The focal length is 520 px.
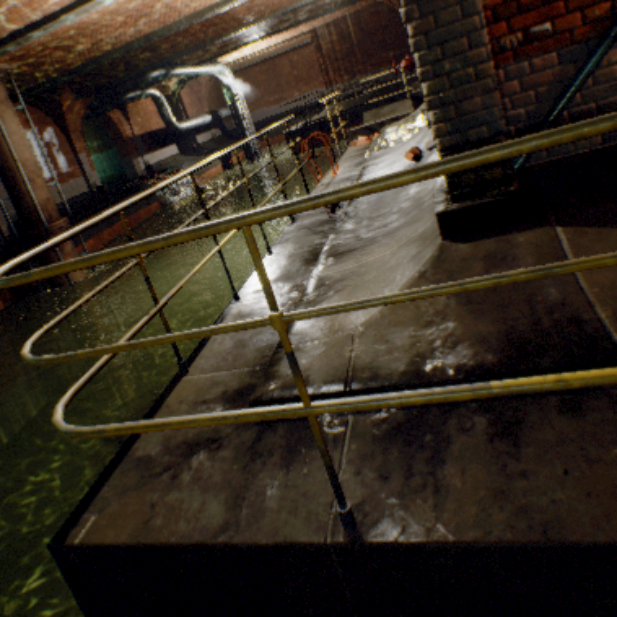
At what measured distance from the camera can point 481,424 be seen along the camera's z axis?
2.54 meters

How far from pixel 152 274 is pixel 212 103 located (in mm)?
19663

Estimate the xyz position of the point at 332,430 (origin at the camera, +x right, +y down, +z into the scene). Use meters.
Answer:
(0.10, 0.60, 2.78)

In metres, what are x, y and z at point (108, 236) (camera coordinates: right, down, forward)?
(-7.46, -2.69, 18.37)

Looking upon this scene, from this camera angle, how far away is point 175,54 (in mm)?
17837

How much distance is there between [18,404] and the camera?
13.7m

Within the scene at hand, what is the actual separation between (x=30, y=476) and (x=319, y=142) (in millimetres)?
19745

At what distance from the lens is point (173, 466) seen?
113 inches

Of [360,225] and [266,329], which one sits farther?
[360,225]

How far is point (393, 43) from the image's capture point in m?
25.3

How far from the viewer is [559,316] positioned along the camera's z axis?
2898 mm

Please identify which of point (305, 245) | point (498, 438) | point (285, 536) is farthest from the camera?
point (305, 245)

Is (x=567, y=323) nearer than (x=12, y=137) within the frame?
Yes

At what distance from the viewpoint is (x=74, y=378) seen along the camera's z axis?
15801 mm

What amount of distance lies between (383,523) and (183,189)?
24.1 meters

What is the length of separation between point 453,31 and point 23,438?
14.4 metres

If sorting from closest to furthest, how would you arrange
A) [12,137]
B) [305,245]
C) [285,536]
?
1. [285,536]
2. [305,245]
3. [12,137]

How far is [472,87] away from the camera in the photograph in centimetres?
323

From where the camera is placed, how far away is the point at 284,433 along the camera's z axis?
9.40ft

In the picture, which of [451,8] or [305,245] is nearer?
[451,8]

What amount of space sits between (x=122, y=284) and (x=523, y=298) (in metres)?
17.7

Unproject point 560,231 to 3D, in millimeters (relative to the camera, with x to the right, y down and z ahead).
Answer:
(1504, -490, 3336)

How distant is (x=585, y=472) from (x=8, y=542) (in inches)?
480
